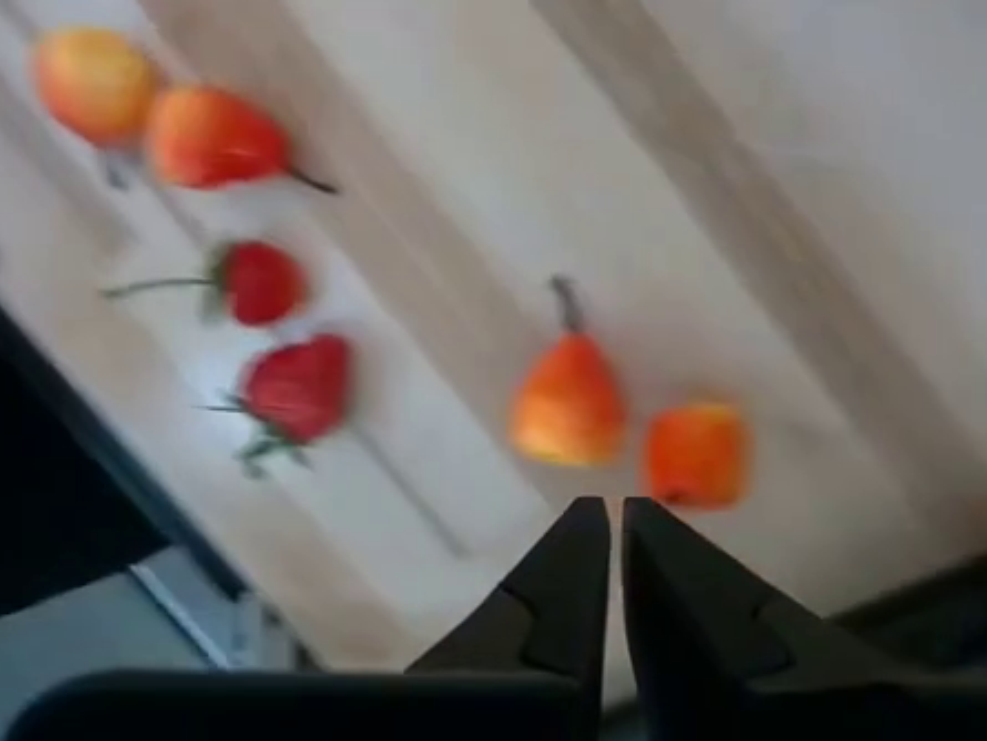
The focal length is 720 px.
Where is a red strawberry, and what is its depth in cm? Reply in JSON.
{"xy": [291, 398], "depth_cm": 21.6}
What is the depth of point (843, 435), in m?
0.189
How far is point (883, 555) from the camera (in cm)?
19.8
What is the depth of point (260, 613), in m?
0.295
